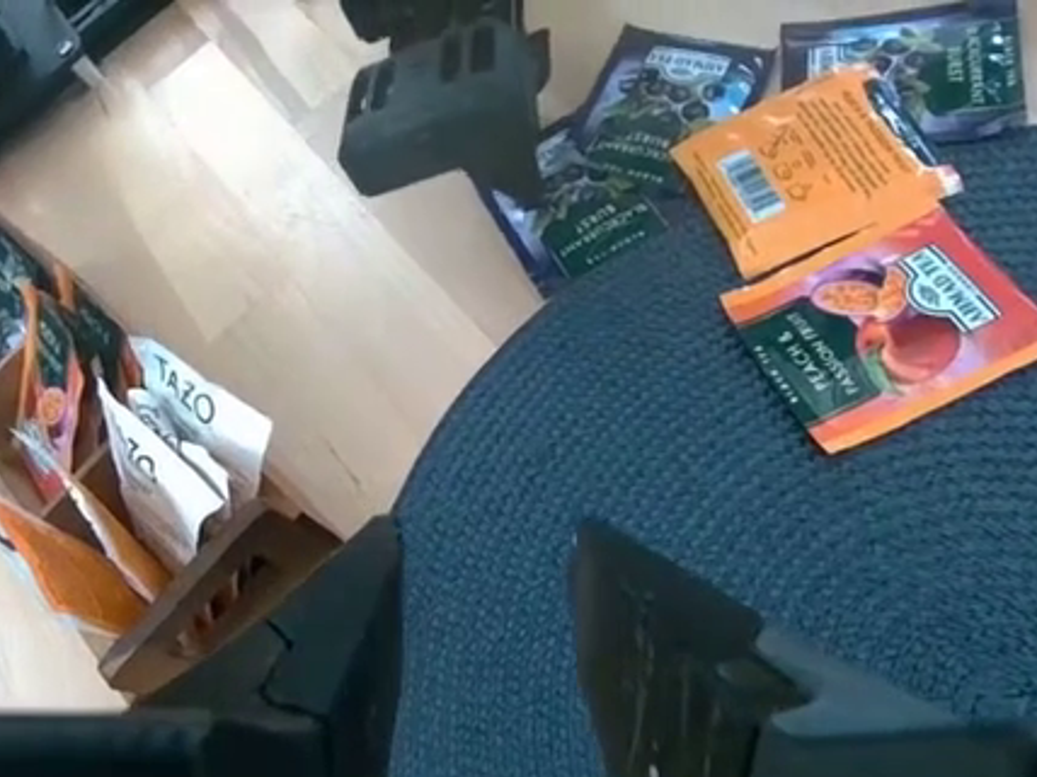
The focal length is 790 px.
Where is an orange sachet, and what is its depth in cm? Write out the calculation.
Location: (805, 160)
Endpoints: (712, 222), (909, 124)
Size in pixels = sqrt((909 - 712)**2 + (222 - 124)**2) = 220 px
True size ~ 7.5 cm
Distance = focal length * true size / size in pixels = 790 * 7.5 / 220 = 26.9 cm
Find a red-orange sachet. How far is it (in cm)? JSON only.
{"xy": [887, 320], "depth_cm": 24.8}
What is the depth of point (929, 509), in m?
0.226
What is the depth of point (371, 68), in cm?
25.7
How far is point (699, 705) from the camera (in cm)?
7.0
